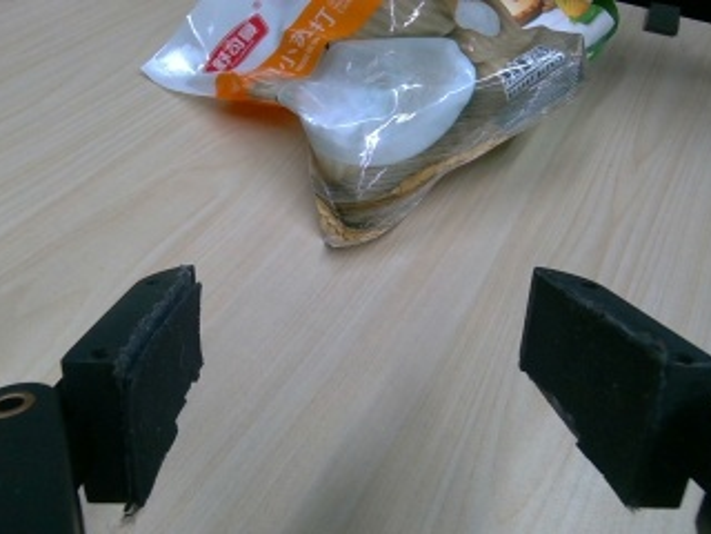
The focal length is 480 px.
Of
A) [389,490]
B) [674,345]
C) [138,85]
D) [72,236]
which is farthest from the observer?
[138,85]

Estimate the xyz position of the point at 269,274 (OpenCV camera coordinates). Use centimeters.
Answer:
(-3.5, 0.3, 19.6)

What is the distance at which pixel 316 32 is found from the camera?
0.845 feet

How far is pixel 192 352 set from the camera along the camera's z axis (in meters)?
0.091

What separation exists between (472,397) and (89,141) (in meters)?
0.222

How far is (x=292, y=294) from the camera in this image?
0.191 meters

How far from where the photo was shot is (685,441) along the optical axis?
0.074 meters

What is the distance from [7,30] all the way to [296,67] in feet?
0.723

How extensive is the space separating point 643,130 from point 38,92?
0.345 metres

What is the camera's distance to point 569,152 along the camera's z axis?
261 mm

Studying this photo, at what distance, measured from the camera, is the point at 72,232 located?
20.2cm

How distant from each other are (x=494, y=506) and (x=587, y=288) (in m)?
0.087

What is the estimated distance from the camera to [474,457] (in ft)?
0.512

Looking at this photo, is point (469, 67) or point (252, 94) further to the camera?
point (252, 94)

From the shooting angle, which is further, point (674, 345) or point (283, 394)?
point (283, 394)

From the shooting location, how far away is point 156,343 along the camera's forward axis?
7.2 cm

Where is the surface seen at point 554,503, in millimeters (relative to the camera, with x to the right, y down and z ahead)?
(59, 71, 149)
